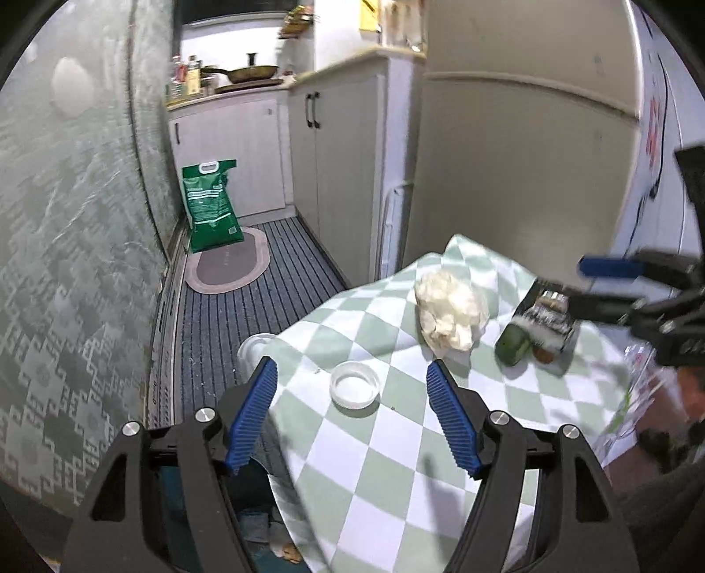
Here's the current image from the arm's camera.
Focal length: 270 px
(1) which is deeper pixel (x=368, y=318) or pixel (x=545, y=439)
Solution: pixel (x=368, y=318)
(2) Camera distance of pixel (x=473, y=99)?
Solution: around 12.3 inches
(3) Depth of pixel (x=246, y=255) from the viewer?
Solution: around 44.0 inches
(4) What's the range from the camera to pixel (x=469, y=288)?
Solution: around 8.2 inches
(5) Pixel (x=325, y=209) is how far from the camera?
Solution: around 36.2 inches
